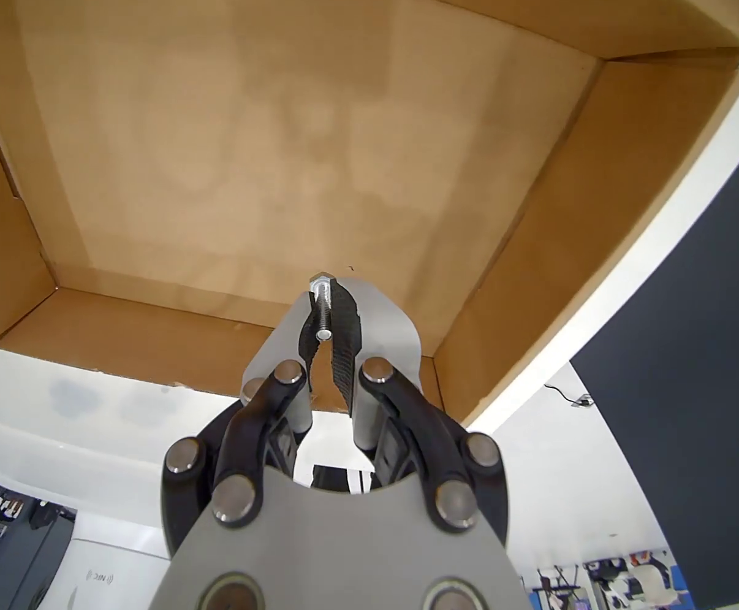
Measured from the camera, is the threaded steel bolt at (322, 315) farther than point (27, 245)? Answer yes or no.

No.

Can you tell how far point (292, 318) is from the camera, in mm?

110 mm.

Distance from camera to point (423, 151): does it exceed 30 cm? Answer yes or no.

No.

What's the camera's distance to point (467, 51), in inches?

4.7 in.

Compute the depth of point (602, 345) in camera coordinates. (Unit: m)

0.864 m.

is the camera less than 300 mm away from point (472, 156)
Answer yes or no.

Yes.

